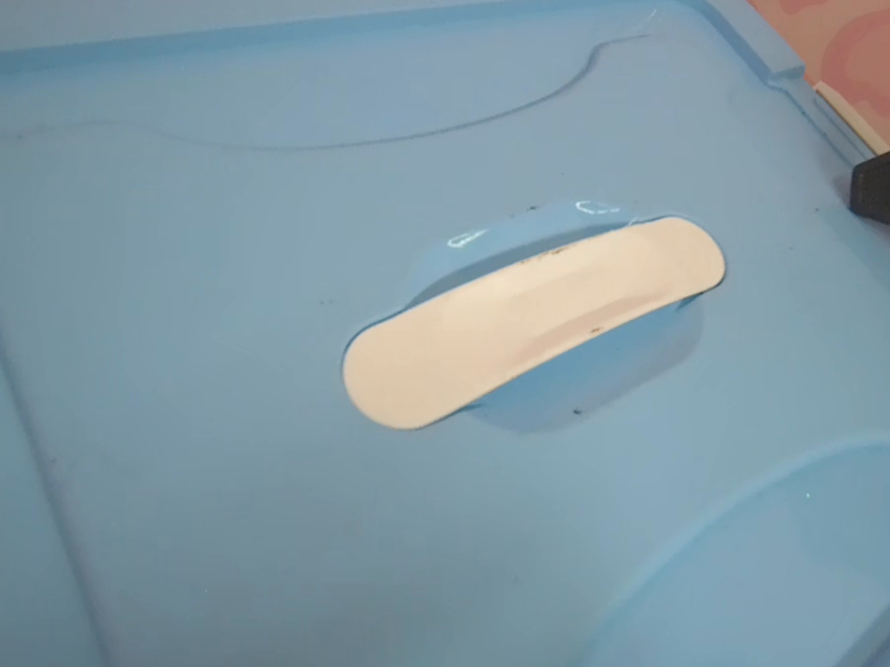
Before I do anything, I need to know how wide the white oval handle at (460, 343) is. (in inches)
1.0 in

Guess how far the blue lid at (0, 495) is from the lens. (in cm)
10.3 cm

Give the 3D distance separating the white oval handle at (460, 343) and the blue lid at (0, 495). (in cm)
8.3 cm

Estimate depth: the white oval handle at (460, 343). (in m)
0.144 m

